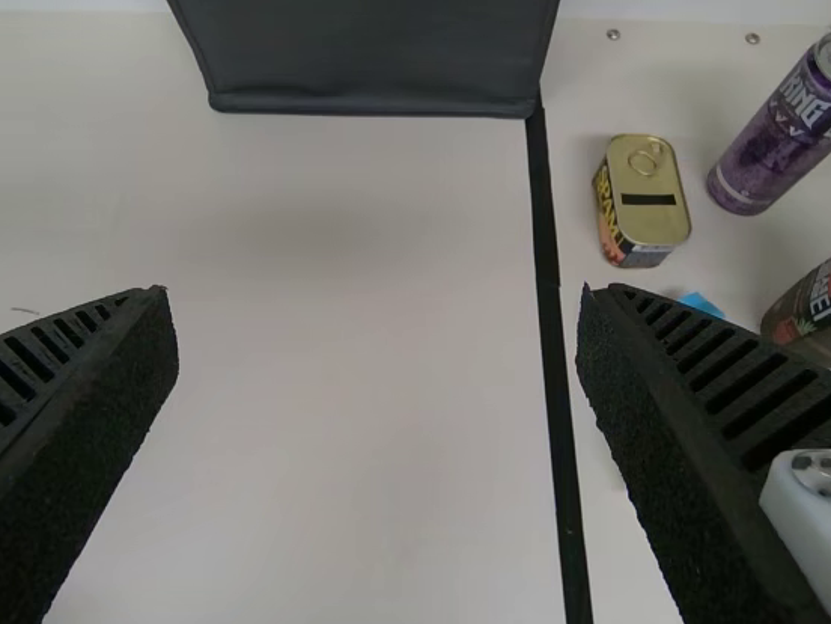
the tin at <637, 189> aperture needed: 64 millimetres
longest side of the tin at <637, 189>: 110 millimetres
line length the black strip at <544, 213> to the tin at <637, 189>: 79 millimetres
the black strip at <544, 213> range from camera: 503 millimetres
